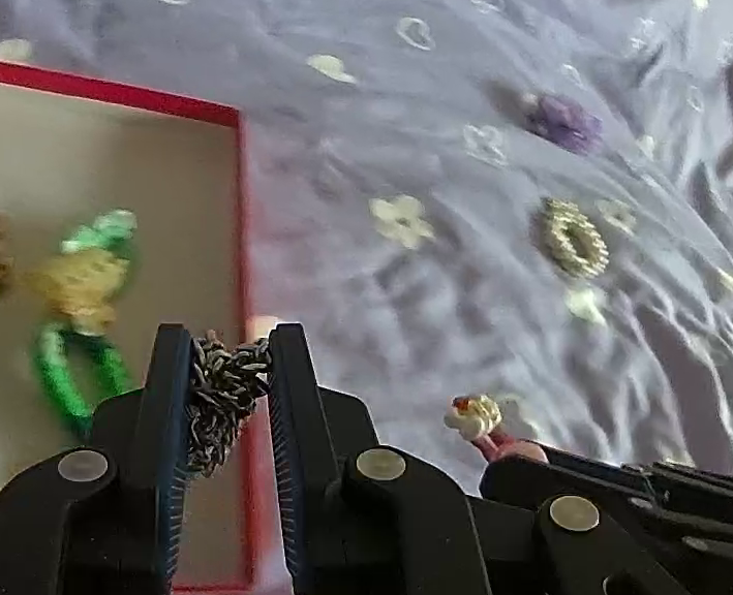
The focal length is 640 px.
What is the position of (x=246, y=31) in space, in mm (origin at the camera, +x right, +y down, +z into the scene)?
(-89, -205, 457)

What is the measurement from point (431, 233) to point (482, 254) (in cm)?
3.9

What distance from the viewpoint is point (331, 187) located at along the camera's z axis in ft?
1.340

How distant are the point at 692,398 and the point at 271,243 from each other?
321mm

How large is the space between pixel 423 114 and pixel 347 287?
0.204 meters

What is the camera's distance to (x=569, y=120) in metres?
0.572

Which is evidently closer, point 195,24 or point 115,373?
point 115,373

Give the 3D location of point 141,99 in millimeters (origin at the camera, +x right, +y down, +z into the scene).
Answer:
(-138, -121, 362)

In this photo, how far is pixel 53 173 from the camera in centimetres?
32.1

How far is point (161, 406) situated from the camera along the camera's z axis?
95 mm

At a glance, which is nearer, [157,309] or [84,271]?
[84,271]

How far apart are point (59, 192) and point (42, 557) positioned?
0.298m

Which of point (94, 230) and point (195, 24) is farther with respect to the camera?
point (195, 24)

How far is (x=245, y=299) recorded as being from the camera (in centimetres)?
31.0

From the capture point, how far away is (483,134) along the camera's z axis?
52.4cm

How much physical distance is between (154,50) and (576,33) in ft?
1.728

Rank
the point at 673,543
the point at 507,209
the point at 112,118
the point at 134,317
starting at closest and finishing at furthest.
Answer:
the point at 673,543 < the point at 134,317 < the point at 112,118 < the point at 507,209

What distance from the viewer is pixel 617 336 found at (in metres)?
0.441

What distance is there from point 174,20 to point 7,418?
0.324 meters

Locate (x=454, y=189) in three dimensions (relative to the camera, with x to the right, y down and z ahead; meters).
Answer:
(0.064, -0.076, 0.454)

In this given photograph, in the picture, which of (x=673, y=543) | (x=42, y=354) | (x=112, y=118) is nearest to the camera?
(x=673, y=543)

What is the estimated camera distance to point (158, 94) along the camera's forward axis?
362 mm

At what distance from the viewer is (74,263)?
10.27 inches
